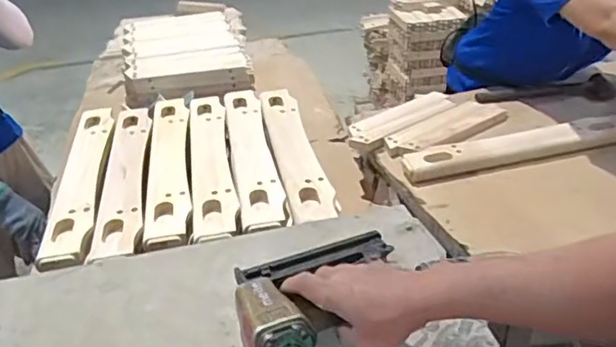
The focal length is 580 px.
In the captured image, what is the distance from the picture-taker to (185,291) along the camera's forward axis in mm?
708

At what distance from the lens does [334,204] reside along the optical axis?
895mm

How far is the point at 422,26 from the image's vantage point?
89.45 inches

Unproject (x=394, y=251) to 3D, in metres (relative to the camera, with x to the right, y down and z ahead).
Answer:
(0.110, 0.099, 0.737)

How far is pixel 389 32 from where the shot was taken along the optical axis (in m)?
2.58

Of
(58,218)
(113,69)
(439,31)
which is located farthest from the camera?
(439,31)

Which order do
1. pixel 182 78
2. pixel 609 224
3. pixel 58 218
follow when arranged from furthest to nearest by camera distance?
1. pixel 182 78
2. pixel 609 224
3. pixel 58 218

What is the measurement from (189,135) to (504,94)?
0.76 m

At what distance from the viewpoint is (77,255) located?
0.81 meters

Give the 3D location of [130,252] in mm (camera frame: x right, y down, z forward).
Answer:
(-247, 111, 806)

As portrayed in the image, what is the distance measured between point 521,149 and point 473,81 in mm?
400

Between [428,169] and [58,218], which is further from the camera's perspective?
[428,169]

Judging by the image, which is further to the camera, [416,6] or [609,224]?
[416,6]

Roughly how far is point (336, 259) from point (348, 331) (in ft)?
0.47

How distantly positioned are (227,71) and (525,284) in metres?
1.01

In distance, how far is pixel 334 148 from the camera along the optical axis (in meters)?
1.44

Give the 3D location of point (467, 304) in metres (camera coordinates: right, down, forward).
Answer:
(0.138, 0.114, 0.502)

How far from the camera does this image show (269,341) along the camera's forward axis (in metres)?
0.56

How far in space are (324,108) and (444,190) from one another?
23.65 inches

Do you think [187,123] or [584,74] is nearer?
[187,123]

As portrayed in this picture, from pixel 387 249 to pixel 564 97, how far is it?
0.86 metres

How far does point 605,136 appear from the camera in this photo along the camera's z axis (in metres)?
1.19

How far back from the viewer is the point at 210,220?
0.87m
